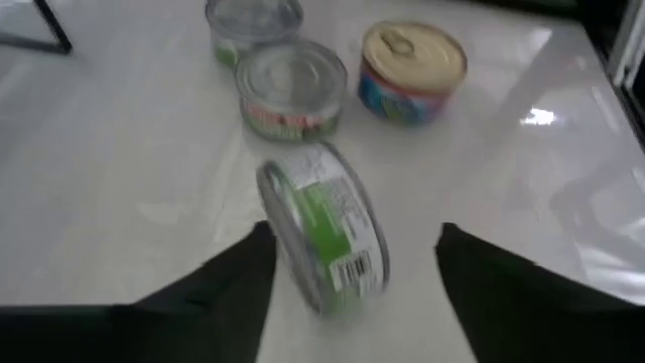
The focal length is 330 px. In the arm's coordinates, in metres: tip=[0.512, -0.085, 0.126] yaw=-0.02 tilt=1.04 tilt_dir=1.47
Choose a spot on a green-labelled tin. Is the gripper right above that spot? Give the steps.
Green-labelled tin: pixel (325, 240)
Going straight down, the gripper lands at: (342, 275)
Error right in the picture: about -0.008 m
Error up in the picture: about 0.009 m
Picture right, in the arm's axes = (cos(yaw), sin(yaw)) = (cos(-0.02), sin(-0.02)) = (1.000, -0.020)
Picture up, in the arm's axes = (-sin(yaw), cos(yaw)) = (0.020, 1.000)
Move = error right * picture right + error up * picture up = -0.008 * (1.000, -0.020) + 0.009 * (0.020, 1.000) = (-0.008, 0.009) m
New position = tip + move = (0.512, -0.085) + (-0.008, 0.009) = (0.504, -0.076) m
Length of the move = sqrt((-0.008)^2 + 0.009^2) = 0.012 m
Lined up (within 0.02 m)? 0.012 < 0.02, so yes
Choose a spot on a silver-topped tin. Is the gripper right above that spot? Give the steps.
Silver-topped tin: pixel (292, 90)
Going straight down, the gripper lands at: (342, 275)
Error right in the picture: about -0.028 m
Error up in the picture: about 0.149 m
Picture right, in the arm's axes = (cos(yaw), sin(yaw)) = (cos(-0.02), sin(-0.02)) = (1.000, -0.020)
Picture up, in the arm's axes = (-sin(yaw), cos(yaw)) = (0.020, 1.000)
Move = error right * picture right + error up * picture up = -0.028 * (1.000, -0.020) + 0.149 * (0.020, 1.000) = (-0.025, 0.150) m
New position = tip + move = (0.512, -0.085) + (-0.025, 0.150) = (0.487, 0.065) m
Length of the move = sqrt((-0.025)^2 + 0.150^2) = 0.152 m
Lined up (within 0.02 m)? 0.152 >= 0.02, so no
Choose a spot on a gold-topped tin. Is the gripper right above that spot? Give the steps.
Gold-topped tin: pixel (413, 70)
Going straight down, the gripper lands at: (342, 275)
Error right in the picture: about 0.063 m
Error up in the picture: about 0.172 m
Picture right, in the arm's axes = (cos(yaw), sin(yaw)) = (cos(-0.02), sin(-0.02)) = (1.000, -0.020)
Picture up, in the arm's axes = (-sin(yaw), cos(yaw)) = (0.020, 1.000)
Move = error right * picture right + error up * picture up = 0.063 * (1.000, -0.020) + 0.172 * (0.020, 1.000) = (0.066, 0.171) m
New position = tip + move = (0.512, -0.085) + (0.066, 0.171) = (0.578, 0.086) m
Length of the move = sqrt(0.066^2 + 0.171^2) = 0.183 m
Lined up (within 0.02 m)? 0.183 >= 0.02, so no
